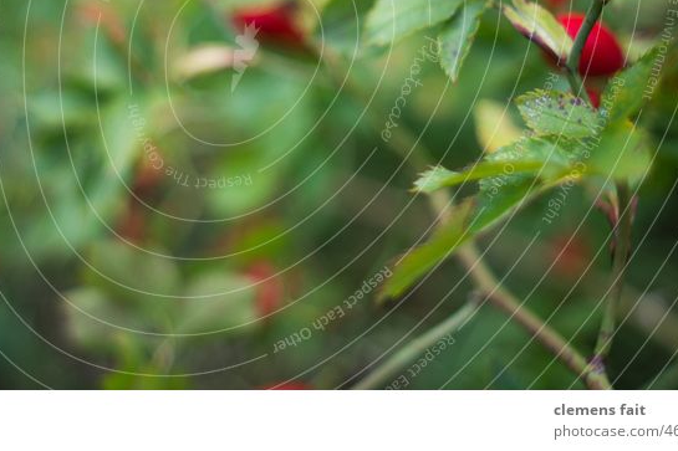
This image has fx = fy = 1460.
> From the camera's point of view, is the green leaf at [474, 173] or the stem at [475, 259] farther away?
stem
> Where along the depth axis is the fruit stalk at [615, 277], counting from the camera (millimetres)?
215
> How wide should I open the fingers to get around the fruit stalk at [615, 277] (millimetres)?
2
> Depth to the thin branch at [418, 346], please. Give it in millimetres.
228
> Find the true width of the thin branch at [418, 346]. Give it in millimetres.
3
